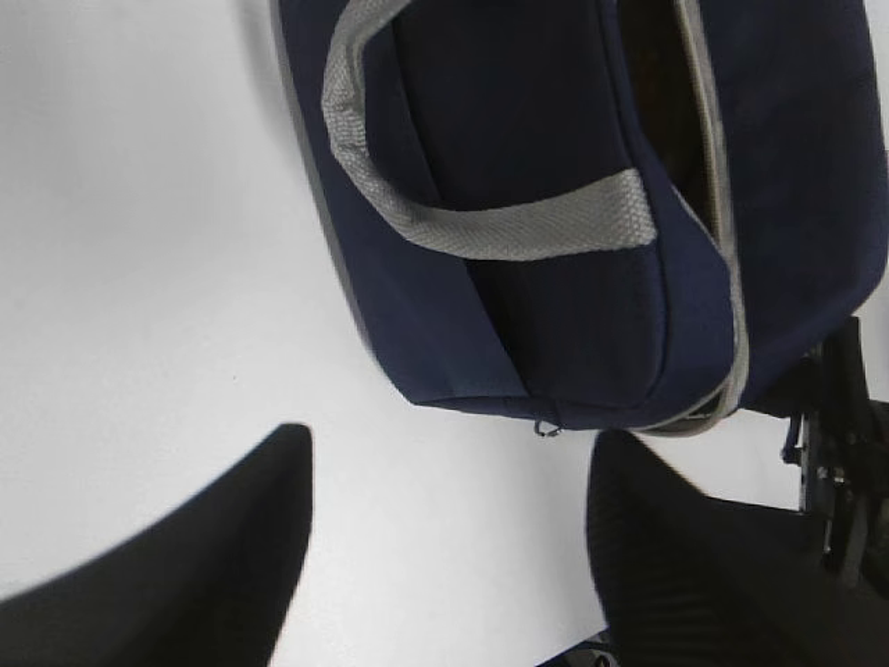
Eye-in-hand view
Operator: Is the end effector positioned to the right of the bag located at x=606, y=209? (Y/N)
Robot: N.
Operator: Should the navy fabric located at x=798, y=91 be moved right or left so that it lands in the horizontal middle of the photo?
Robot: Left.
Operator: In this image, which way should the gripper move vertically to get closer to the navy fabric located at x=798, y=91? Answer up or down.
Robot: Up.
